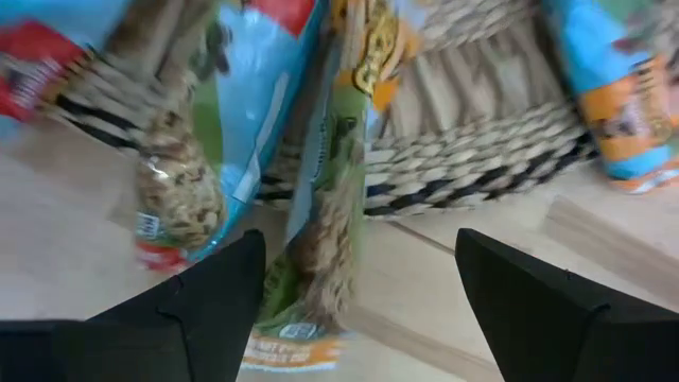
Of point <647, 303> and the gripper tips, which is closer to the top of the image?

the gripper tips

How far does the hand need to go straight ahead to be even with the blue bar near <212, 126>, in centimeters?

roughly 0.8 centimeters

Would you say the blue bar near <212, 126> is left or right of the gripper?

left

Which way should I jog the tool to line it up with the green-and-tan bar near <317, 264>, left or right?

left

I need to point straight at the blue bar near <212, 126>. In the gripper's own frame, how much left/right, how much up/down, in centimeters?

left: 4.8 centimeters, then up: 3.7 centimeters

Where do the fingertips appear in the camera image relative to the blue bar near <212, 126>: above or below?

below

